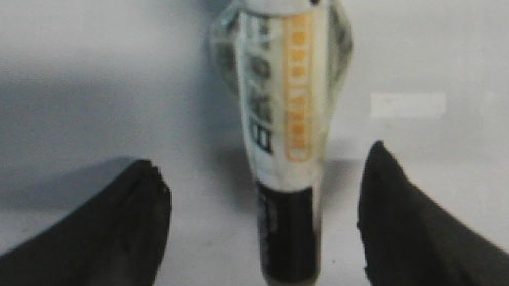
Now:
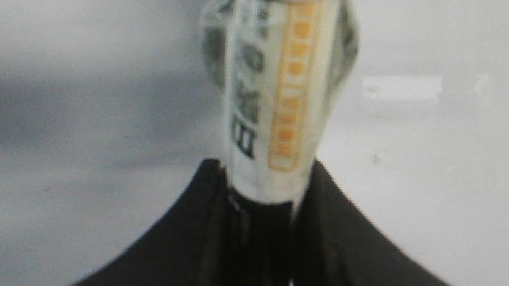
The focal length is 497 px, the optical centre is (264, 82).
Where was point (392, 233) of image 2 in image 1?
hidden
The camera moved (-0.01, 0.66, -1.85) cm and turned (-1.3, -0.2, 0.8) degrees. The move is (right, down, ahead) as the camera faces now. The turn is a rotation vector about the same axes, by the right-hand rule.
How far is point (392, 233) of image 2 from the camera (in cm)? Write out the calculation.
Match in image 1: hidden, so can't triangulate
Depth by eye: about 19.3 cm
